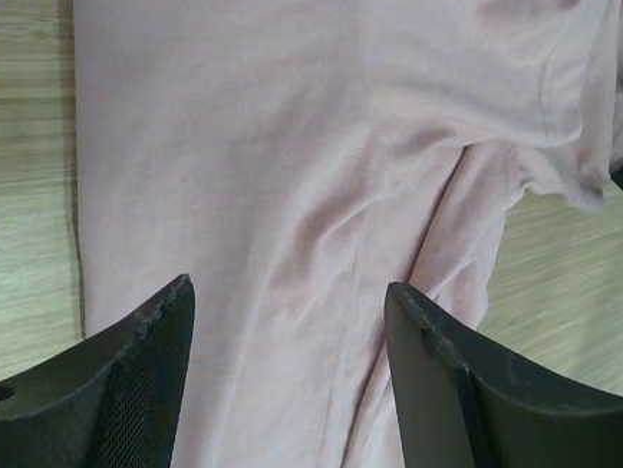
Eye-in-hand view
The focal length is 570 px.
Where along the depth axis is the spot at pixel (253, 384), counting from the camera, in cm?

25.9

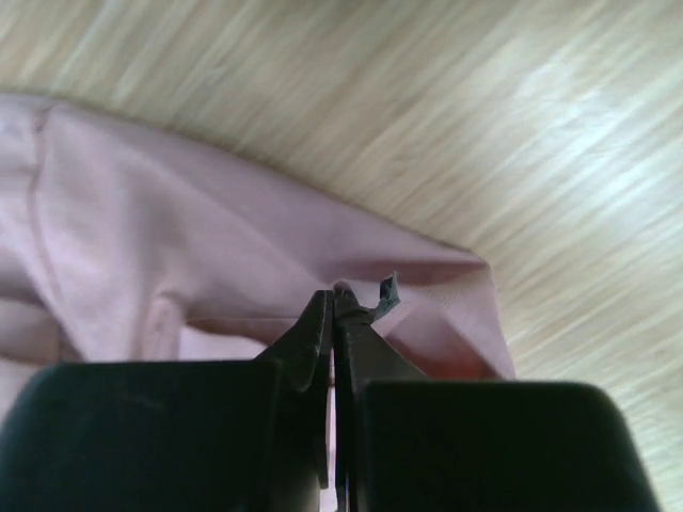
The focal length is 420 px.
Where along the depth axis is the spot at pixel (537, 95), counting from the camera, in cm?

13.3

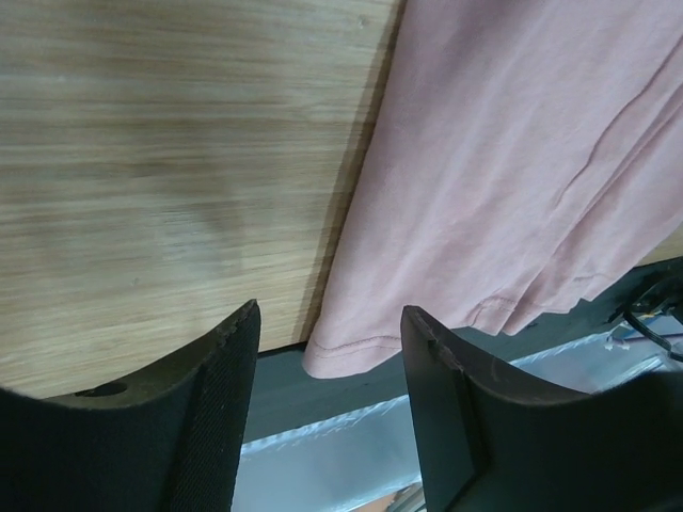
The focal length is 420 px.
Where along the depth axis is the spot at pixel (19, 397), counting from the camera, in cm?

3.8

